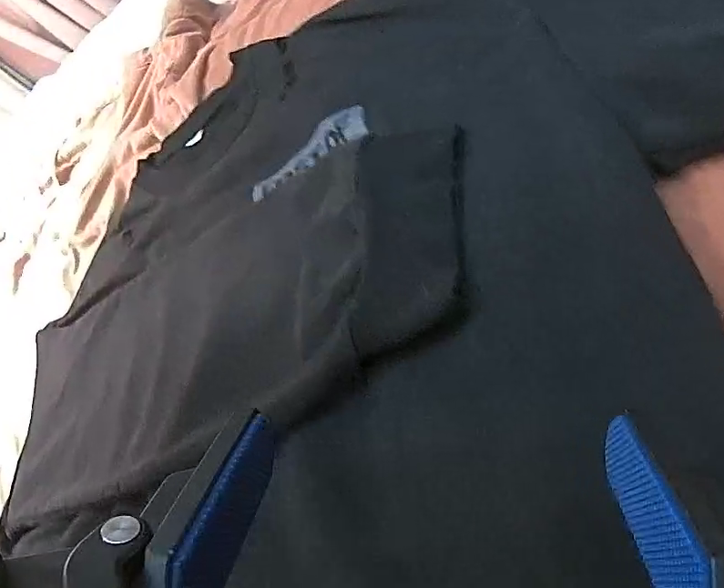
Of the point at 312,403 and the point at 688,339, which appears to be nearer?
the point at 688,339

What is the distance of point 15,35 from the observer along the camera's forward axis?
1.360m

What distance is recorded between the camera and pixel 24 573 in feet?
0.242

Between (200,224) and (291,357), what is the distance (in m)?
0.168

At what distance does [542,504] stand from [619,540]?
30 millimetres

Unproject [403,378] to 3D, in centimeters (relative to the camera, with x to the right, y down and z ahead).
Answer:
(1.7, 3.5, 23.8)

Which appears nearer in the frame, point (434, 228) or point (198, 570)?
point (198, 570)

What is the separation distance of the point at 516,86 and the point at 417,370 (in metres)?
0.152

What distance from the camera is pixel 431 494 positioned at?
0.203 meters

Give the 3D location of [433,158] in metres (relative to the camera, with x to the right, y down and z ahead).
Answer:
(0.034, -0.066, 0.277)

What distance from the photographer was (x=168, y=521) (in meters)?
0.083

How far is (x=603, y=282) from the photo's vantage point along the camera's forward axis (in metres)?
0.198

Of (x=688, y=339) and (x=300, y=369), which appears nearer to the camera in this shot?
(x=688, y=339)

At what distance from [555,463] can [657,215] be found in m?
0.099

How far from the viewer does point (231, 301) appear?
33.2 cm

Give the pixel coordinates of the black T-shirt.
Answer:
(537,222)

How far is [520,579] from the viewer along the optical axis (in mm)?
165

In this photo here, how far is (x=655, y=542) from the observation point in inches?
3.21
